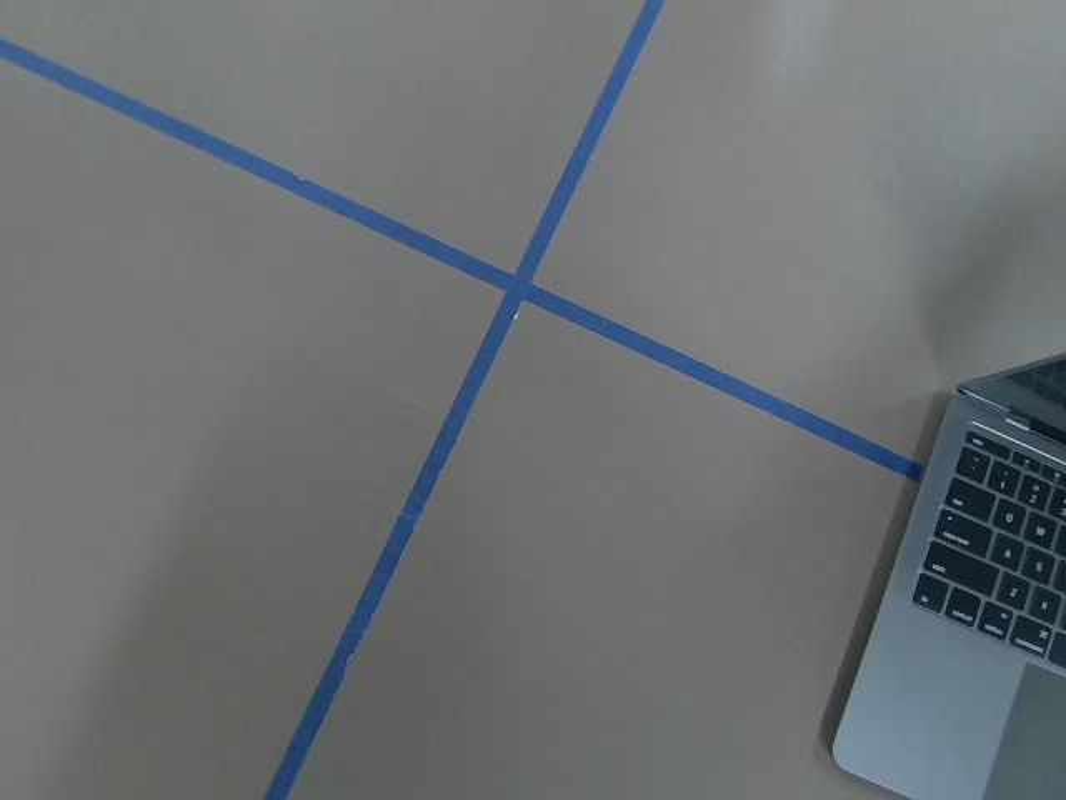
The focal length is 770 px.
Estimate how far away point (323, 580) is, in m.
0.399
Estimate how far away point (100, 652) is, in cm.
38.7
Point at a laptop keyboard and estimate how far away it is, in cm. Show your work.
Pixel: (993, 570)
Edges: (986, 634), (1046, 463)
Size in the image = √((1046 − 986)² + (634 − 463)²) = 181 px
Physical size ≈ 10.2 cm
Distance = focal length × physical size / size in the image = 770 × 10.2 / 181 = 43.4 cm
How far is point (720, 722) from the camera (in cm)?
40.5
